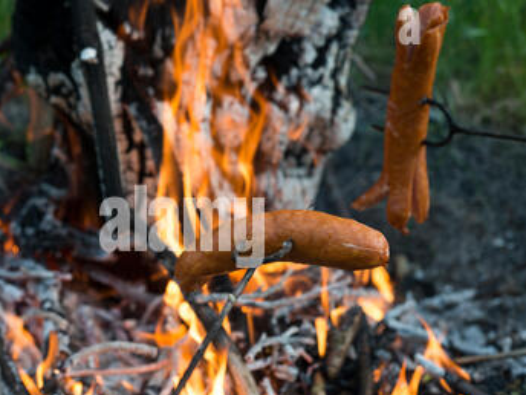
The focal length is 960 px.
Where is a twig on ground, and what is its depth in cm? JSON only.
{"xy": [118, 371], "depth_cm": 79.5}
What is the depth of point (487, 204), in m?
1.048
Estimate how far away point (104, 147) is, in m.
0.783
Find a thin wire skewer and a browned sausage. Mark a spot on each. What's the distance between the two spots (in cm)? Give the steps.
Thin wire skewer: pixel (204, 349), depth ≈ 60.0 cm
Browned sausage: pixel (305, 245), depth ≈ 61.3 cm
Offset in the image plane ≈ 9.2 cm
Depth offset = 61.3 - 60.0 = 1.3 cm
Distance = √(offset in the image plane² + depth offset²) = √(9.2² + 1.3²) = 9.3 cm
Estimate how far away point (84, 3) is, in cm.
73.5
